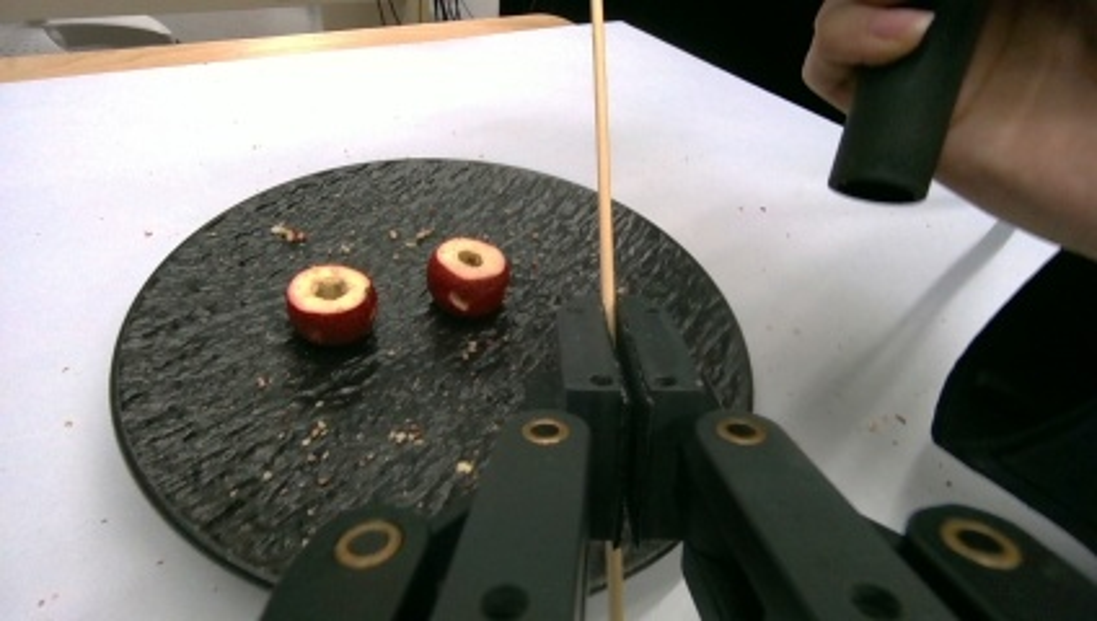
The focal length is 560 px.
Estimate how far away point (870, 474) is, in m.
0.203
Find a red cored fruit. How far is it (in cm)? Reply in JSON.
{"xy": [329, 291], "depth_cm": 19.6}
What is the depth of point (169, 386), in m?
0.162
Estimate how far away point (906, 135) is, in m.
0.136
